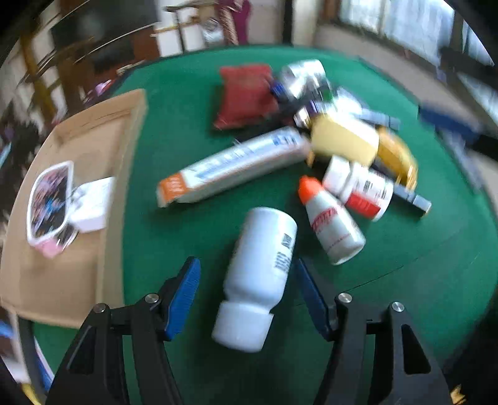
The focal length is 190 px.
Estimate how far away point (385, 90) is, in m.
0.336
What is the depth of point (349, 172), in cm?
13.2
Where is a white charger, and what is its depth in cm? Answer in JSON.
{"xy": [93, 202], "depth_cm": 12.3}
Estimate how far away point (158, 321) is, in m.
0.062
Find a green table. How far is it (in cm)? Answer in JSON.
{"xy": [186, 103], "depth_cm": 24.9}
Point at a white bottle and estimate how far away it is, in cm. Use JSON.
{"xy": [261, 267], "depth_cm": 9.6}
